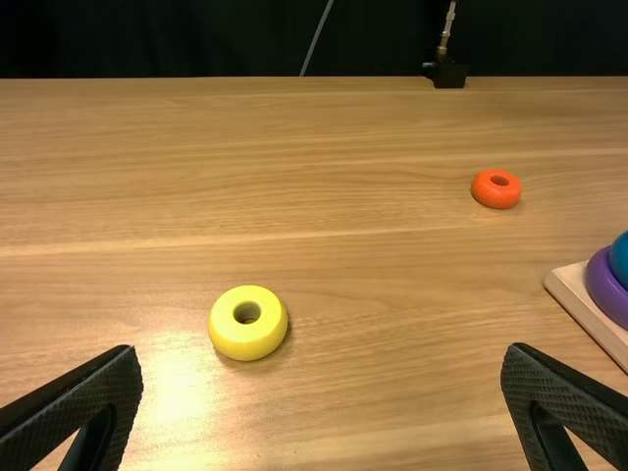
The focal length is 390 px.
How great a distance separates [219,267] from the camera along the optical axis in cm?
28.4

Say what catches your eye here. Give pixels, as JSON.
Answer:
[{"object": "round yellow ring", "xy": [247, 342]}]

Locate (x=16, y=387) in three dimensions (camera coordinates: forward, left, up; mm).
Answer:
(211, 167, -85)

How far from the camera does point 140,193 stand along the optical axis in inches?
13.60

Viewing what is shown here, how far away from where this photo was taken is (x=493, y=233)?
32.6 centimetres

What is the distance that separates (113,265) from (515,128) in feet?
1.553

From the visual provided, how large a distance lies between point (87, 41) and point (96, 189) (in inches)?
11.73

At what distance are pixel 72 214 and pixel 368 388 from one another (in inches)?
10.91

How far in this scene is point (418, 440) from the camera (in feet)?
0.652

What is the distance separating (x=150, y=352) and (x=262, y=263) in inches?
3.82

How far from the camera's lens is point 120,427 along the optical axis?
0.072 m

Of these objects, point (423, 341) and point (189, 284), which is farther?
point (189, 284)

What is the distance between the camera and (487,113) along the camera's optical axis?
1.663 ft

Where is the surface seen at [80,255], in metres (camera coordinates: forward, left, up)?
(0.287, 0.178, -0.017)

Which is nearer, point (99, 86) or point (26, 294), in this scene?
point (26, 294)

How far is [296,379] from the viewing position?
0.222m

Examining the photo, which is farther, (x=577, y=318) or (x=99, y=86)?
(x=99, y=86)

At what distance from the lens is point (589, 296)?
25.1 cm
